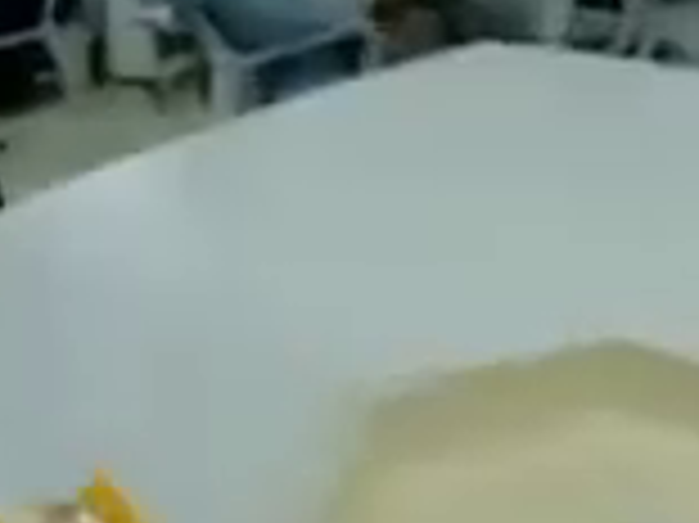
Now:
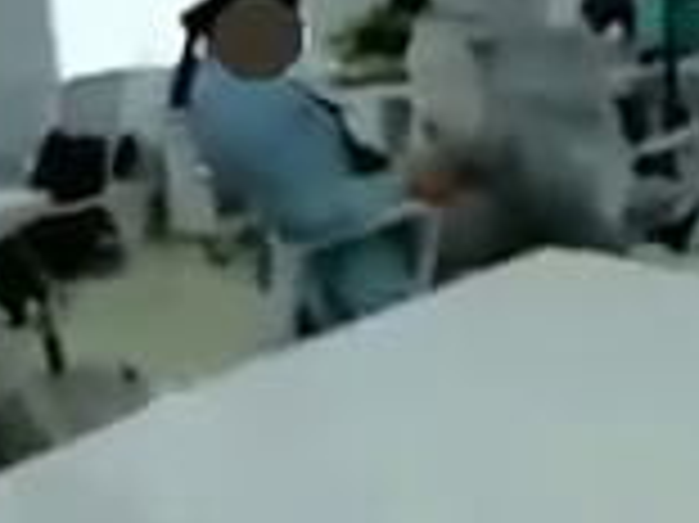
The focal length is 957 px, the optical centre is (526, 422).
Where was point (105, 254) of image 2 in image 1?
[45, 90]
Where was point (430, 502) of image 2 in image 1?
[357, 236]
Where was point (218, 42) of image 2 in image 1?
out of view
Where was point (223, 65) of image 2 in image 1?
out of view
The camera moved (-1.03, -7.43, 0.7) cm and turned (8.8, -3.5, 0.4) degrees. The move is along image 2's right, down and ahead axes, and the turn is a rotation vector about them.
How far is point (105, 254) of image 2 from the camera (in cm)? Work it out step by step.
Same point in image 1: (45, 90)
Lens distortion: too large to triangulate
Estimated depth ≈ 233.2 cm
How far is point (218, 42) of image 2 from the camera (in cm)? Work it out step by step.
Same point in image 1: out of view, so can't triangulate
Estimated depth ≈ 165.4 cm
